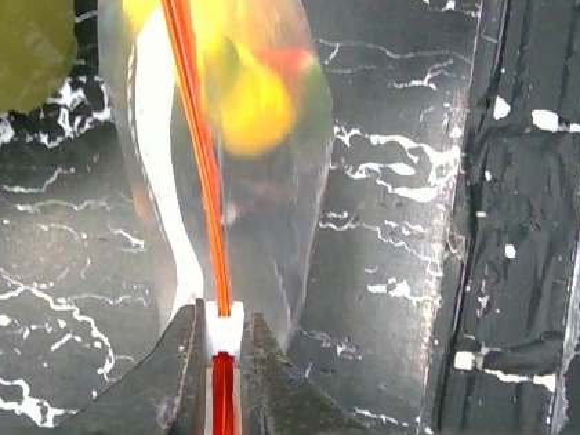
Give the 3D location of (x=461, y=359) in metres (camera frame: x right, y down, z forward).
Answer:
(0.107, 0.089, 0.381)

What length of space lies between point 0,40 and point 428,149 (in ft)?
0.89

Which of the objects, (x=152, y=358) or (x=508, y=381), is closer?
(x=152, y=358)

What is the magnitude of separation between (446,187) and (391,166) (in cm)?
3.8

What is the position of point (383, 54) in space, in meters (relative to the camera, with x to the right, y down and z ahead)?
(0.062, -0.110, 0.417)

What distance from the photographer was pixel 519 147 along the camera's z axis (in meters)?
0.40

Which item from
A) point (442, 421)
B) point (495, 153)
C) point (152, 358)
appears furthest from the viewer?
point (495, 153)

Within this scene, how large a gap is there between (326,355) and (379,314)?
0.140 feet

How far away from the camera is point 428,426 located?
14.66 inches

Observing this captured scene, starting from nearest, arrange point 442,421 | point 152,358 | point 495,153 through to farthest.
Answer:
point 152,358 → point 442,421 → point 495,153

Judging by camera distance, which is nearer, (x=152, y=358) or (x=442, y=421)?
(x=152, y=358)

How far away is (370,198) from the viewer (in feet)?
1.31

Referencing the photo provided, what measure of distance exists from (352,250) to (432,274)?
0.172 ft

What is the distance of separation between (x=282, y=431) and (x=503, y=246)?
1.135ft

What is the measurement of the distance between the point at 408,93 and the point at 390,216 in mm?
84

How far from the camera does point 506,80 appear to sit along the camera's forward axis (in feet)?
1.35

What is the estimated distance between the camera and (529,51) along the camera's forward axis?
1.364 ft

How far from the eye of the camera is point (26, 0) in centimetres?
32.8

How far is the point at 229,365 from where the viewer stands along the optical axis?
134 mm

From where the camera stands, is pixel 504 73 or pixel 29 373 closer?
pixel 29 373

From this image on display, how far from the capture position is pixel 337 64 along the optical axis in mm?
417

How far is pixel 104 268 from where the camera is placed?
0.39m

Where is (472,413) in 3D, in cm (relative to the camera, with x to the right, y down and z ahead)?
(11.2, 12.2, 37.5)
